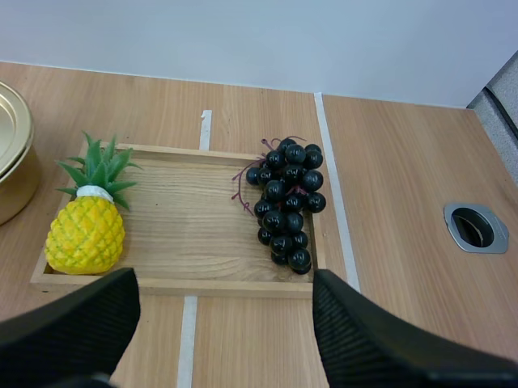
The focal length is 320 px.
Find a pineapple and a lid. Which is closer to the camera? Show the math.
Pineapple: pixel (85, 238), depth ≈ 24.5 cm
Lid: pixel (14, 115), depth ≈ 29.1 cm
Compare the depths: 24.5 < 29.1
Answer: pineapple
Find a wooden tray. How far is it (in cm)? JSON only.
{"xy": [191, 244], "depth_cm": 31.5}
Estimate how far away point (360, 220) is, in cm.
37.0
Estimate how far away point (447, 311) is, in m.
0.326
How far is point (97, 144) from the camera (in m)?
0.284
